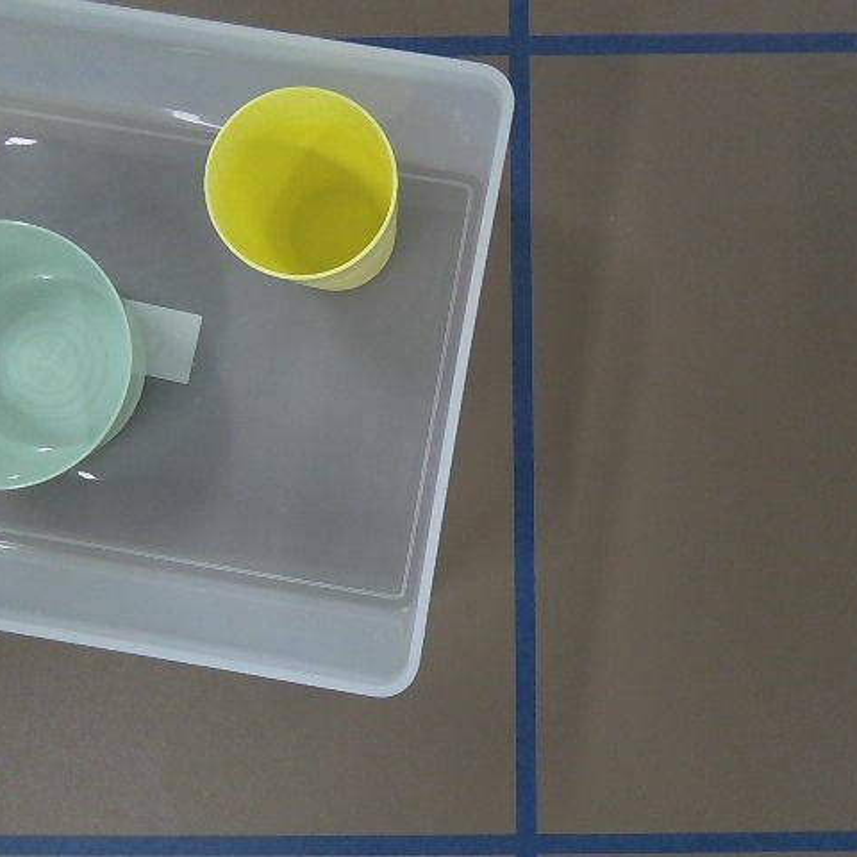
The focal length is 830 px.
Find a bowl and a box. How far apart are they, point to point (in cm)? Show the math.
Bowl: at (15, 357), depth ≈ 41.2 cm
Box: at (263, 616), depth ≈ 37.9 cm
Offset in the image plane ≈ 17.9 cm
Depth offset = 41.2 - 37.9 = 3.3 cm
Total distance = sqrt(offset in the image plane^2 + depth offset^2) = sqrt(17.9^2 + 3.3^2) = 18.2 cm
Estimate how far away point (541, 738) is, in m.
0.41
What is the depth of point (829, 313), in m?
0.41
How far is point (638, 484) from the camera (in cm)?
41.0
